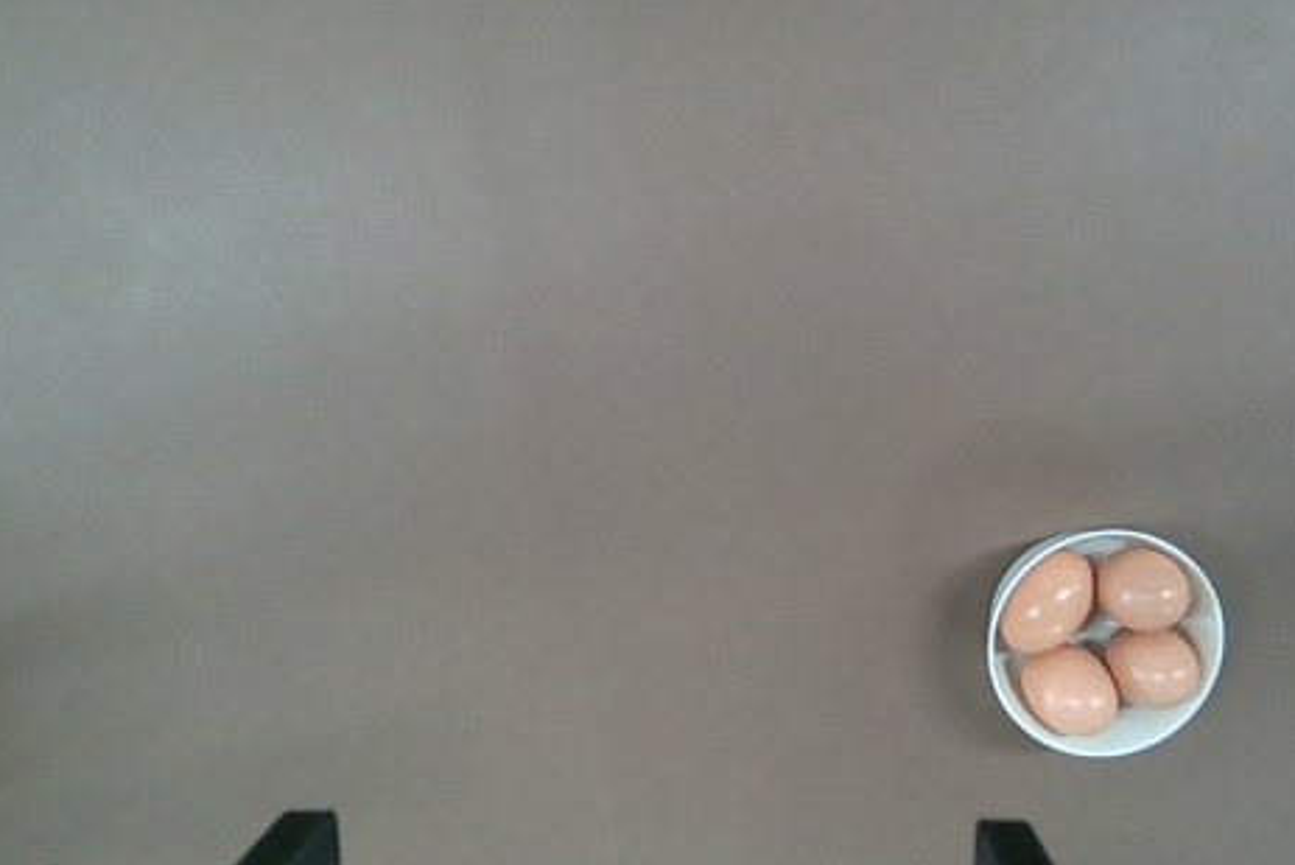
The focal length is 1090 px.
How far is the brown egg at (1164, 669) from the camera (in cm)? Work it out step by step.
Real size ≈ 4.3 cm
Edge pixels: (1109, 669), (1198, 669)
Size in the image = 1198 − 1109 = 89 px
Depth = focal length × real size / size in the image = 1090 × 4.3 / 89 = 52.7 cm
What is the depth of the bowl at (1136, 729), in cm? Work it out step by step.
Real size ≈ 11.6 cm
Edge pixels: (1106, 530), (1106, 757)
Size in the image = 757 − 530 = 227 px
Depth = focal length × real size / size in the image = 1090 × 11.6 / 227 = 55.7 cm
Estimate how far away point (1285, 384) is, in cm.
56.5
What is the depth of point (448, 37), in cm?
53.6
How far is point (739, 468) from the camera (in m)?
0.572
